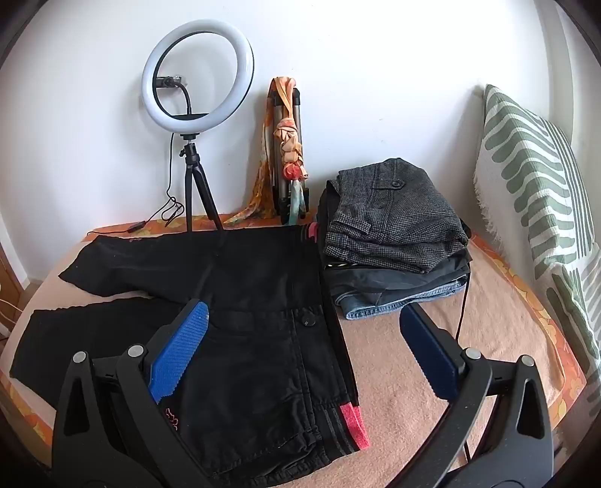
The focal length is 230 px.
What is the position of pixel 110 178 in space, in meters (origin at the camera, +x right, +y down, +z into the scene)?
(-0.553, -0.180, 0.490)

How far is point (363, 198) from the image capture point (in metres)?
0.387

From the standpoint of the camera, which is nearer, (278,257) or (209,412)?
(209,412)

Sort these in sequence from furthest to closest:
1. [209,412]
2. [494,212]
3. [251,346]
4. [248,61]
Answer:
1. [494,212]
2. [248,61]
3. [251,346]
4. [209,412]

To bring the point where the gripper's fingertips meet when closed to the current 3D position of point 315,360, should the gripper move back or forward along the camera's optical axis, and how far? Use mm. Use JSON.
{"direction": "forward", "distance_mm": 87}

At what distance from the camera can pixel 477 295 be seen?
0.984ft

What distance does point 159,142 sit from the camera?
1.563ft

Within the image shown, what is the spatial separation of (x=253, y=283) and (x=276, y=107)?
35.0 cm

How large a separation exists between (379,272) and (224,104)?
0.401m

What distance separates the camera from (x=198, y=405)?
15.3cm

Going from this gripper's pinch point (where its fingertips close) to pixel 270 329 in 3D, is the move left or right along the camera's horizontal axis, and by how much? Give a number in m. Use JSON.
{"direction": "left", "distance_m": 0.036}

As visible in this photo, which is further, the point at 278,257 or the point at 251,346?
the point at 278,257

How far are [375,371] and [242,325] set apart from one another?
15.4 cm

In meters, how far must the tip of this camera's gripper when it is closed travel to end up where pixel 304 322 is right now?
0.136

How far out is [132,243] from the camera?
431 millimetres

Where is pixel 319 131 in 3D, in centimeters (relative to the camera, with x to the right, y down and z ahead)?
(4.2, -26.0, 51.9)

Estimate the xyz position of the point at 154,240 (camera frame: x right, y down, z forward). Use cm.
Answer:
(-32.6, 0.0, 44.3)

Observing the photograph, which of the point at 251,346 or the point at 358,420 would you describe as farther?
the point at 251,346

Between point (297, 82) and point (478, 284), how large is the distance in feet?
1.881

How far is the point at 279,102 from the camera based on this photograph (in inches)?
16.23

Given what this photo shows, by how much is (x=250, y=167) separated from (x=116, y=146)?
406 millimetres

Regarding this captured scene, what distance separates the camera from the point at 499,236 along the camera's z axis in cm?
44.0

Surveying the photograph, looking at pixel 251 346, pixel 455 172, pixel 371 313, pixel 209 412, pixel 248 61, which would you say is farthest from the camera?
pixel 455 172

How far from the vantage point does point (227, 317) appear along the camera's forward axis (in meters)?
0.252

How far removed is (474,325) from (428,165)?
0.482 metres

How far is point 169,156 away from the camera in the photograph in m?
0.499

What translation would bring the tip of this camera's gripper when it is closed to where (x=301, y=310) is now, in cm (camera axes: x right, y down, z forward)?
(-0.1, 4.6, 13.8)
